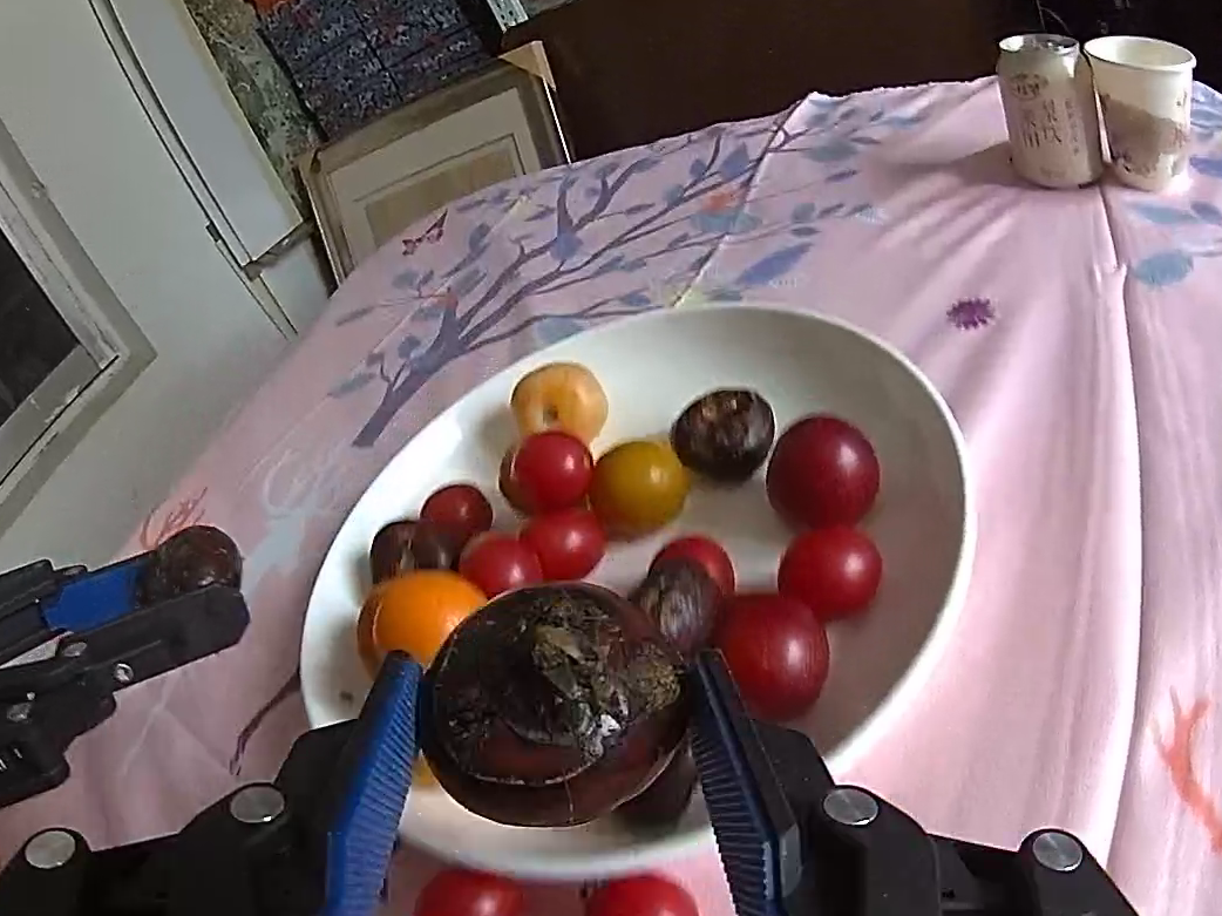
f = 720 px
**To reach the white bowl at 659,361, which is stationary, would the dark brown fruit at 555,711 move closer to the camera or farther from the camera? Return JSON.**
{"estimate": "farther"}

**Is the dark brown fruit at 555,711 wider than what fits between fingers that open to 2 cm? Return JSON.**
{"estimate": true}

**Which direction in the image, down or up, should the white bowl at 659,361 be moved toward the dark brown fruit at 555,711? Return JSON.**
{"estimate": "down"}

